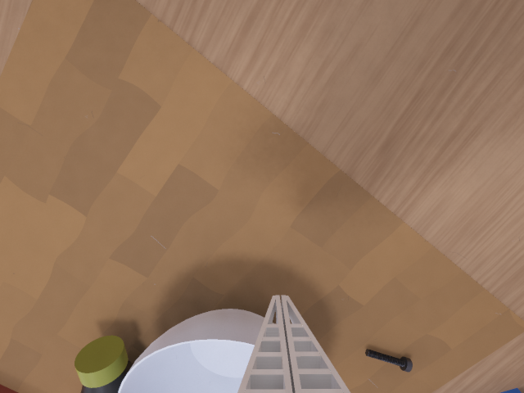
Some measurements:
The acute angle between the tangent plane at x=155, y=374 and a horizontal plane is 60 deg.
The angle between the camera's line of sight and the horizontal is 68 deg.
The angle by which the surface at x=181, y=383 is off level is 53 deg.
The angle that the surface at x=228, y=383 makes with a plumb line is 42 deg.
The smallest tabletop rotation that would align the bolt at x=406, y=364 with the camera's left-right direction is 19 deg.
